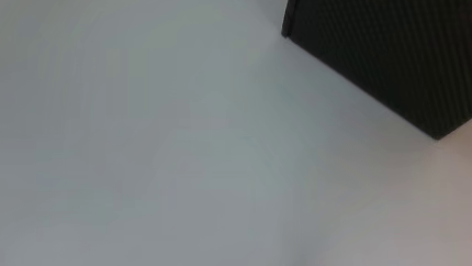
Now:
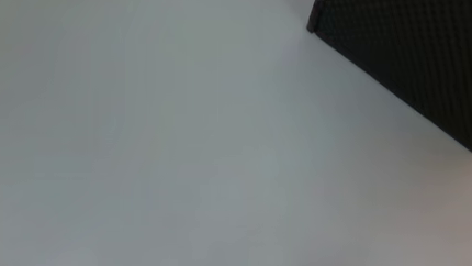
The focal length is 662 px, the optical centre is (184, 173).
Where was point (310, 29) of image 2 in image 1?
[284, 33]
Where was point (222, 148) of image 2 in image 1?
[209, 145]
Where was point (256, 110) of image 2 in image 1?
[238, 110]
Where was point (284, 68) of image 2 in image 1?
[262, 71]
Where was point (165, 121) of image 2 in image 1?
[156, 123]
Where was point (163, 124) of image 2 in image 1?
[154, 126]
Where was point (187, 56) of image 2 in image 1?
[174, 63]
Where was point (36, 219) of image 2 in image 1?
[44, 216]
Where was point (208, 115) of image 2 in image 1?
[195, 116]
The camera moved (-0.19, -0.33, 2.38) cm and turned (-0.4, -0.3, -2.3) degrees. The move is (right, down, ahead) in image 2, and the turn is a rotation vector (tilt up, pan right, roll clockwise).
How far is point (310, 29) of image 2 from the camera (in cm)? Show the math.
Same point in image 1: (284, 33)
Lens distortion: small
With the camera's turn undone = (284, 33) rotated by (0.4, 0.3, 2.3) degrees = (293, 32)
Disparity in x = 293 - 310 = -17 px
Pixels from centre = 293 - 184 = 109 px
Depth = (focal length * move right - pixels from centre * move ahead) / disparity = (662 * (-0.19) - 109 * 2.38) / (-17) = (-125.78 - 259.42) / (-17) = -385.2 / (-17) = 22.7 cm
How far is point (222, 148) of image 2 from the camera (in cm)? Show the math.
Same point in image 1: (209, 145)
Lens distortion: small
With the camera's turn undone = (209, 145) rotated by (0.4, 0.3, 2.3) degrees = (214, 141)
Disparity in x = 214 - 222 = -8 px, too small to triangulate
Depth by eye ≈ 22.3 cm
